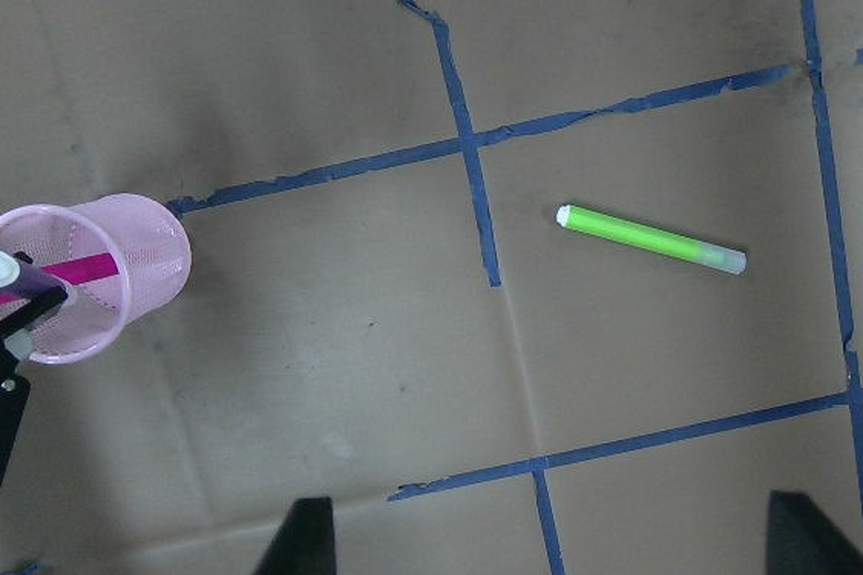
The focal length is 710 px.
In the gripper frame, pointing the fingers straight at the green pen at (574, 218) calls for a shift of 0.04 metres right and 0.05 metres up.
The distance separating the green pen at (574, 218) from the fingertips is 0.33 metres.
